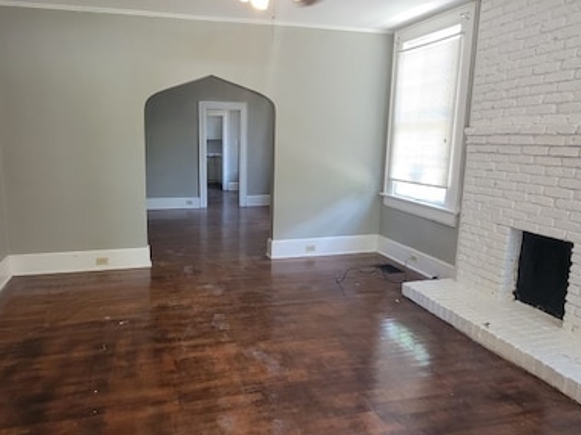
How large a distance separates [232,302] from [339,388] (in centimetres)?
134

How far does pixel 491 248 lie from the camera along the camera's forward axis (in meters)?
3.57

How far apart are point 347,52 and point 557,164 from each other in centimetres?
250

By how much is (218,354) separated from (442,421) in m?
1.29

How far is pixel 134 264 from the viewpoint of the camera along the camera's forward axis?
415cm

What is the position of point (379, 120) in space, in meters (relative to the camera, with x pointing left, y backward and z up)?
(-0.99, -4.92, 1.16)

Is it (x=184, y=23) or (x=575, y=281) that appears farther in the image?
(x=184, y=23)

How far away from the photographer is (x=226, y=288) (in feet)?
12.2

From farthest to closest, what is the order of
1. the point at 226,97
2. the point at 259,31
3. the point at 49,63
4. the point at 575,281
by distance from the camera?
the point at 226,97, the point at 259,31, the point at 49,63, the point at 575,281

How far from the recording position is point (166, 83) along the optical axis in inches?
155

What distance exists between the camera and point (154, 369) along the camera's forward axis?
2352mm

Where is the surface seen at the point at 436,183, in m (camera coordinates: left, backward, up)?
(-1.39, -4.23, 0.35)

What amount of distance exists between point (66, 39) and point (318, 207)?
3.19 m

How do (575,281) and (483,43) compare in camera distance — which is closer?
(575,281)

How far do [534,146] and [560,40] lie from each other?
71 centimetres

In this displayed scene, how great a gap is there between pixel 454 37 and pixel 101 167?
141 inches

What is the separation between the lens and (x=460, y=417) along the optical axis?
87.3 inches

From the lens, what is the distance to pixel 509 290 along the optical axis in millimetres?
3510

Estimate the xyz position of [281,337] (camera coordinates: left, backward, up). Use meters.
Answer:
(0.09, -2.89, -0.85)

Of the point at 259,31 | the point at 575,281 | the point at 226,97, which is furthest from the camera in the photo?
the point at 226,97

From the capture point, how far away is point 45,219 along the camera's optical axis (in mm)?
3720

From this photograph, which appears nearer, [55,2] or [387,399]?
[387,399]

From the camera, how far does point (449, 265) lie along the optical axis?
4.08 metres
